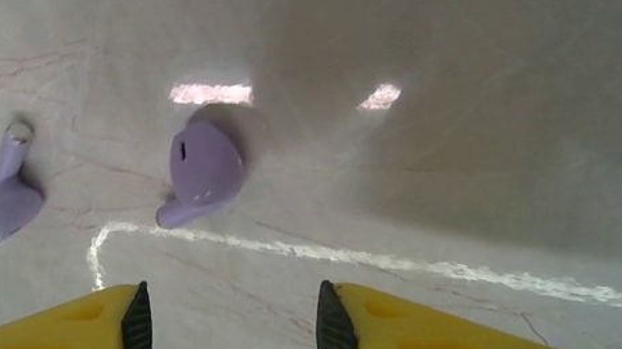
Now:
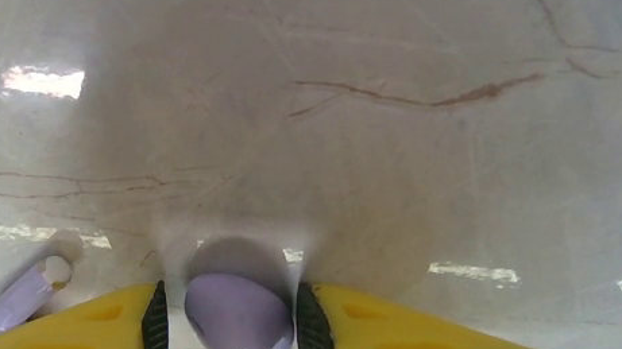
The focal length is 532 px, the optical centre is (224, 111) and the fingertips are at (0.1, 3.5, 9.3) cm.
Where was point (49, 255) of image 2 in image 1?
[20, 124]
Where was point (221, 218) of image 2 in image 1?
[105, 82]
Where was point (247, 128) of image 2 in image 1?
[94, 4]
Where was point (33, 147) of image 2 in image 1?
out of view
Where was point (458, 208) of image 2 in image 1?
[251, 56]
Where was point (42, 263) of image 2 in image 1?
[12, 128]
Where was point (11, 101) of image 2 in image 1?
out of view
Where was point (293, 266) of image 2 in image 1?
[161, 120]
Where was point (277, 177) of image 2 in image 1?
[124, 42]
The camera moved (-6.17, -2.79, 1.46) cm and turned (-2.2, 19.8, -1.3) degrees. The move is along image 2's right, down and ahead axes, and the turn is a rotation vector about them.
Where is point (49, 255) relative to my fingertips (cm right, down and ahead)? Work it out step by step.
In image 1: (20, 124)
Lens distortion: small
Without the rotation = (20, 124) rotated by (2.2, -19.8, 1.3) degrees = (-235, 96)
Shift in x = -235 - 49 = -284 px
Pixels from centre = -235 - 224 = -459 px
Depth = (focal length × move right - pixels from centre × move ahead) / shift = (532 × (-6.17) - (-459) × 1.46) / (-284) = (-3282.44 - (-670.14)) / (-284) = -2612.3 / (-284) = 9.2 cm
Right of the camera = (x - centre x) × depth / focal length = (49 - 224) × 9.2 / 532 = -3.0 cm
Down from the camera = (y - centre y) × depth / focal length = (255 - 111) × 9.2 / 532 = 2.5 cm
Offset = (right, down, depth) - fingertips = (-3.0, 2.5, 9.2) - (0.1, 3.5, 9.3) = (-3.1, -1.0, -0.1) cm
Between the fingers? maybe
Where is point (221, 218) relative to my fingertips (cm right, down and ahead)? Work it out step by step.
In image 1: (105, 82)
Lens distortion: small
Without the rotation = (105, 82) rotated by (2.2, -19.8, 1.3) degrees = (-113, 50)
Shift in x = -113 - 221 = -334 px
Pixels from centre = -113 - 224 = -337 px
Depth = (focal length × move right - pixels from centre × move ahead) / shift = (532 × (-6.17) - (-337) × 1.46) / (-334) = (-3282.44 - (-492.02)) / (-334) = -2790.42 / (-334) = 8.4 cm
Right of the camera = (x - centre x) × depth / focal length = (221 - 224) × 8.4 / 532 = 0.0 cm
Down from the camera = (y - centre y) × depth / focal length = (218 - 111) × 8.4 / 532 = 1.7 cm
Offset = (right, down, depth) - fingertips = (0.0, 1.7, 8.4) - (0.1, 3.5, 9.3) = (-0.1, -1.8, -0.9) cm
Between the fingers? no
